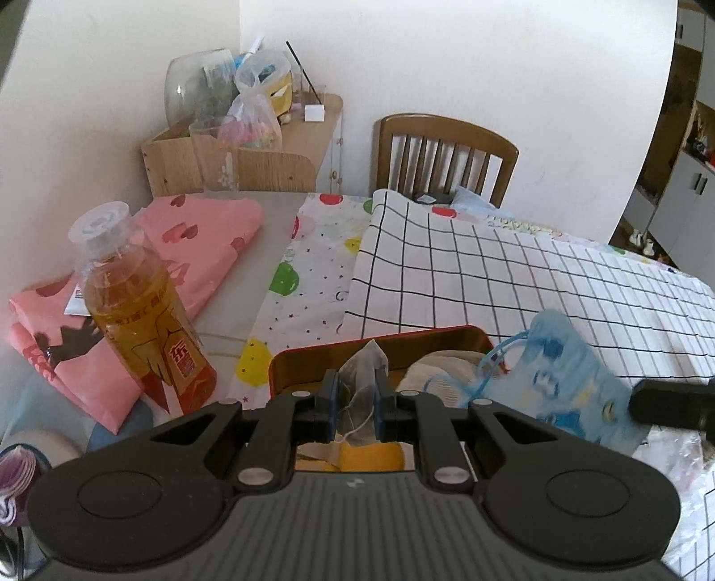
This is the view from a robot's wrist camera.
Who is nearer to the camera, the cluttered shelf at (250, 148) or the black-grid white cloth at (491, 277)?
=> the black-grid white cloth
Tell me which of the wooden chair at (447, 151) and the dotted cloth at (312, 267) is more distant from the lens.
=> the wooden chair
How far from the black-grid white cloth at (491, 277) is the cluttered shelf at (250, 148)?
=> 17.8 inches
depth from camera for the surface at (225, 79)
=> 20.1 inches
In this photo, does the surface at (547, 77) lie less than 10 inches from the point the shot was taken from? Return a boolean.
=> false
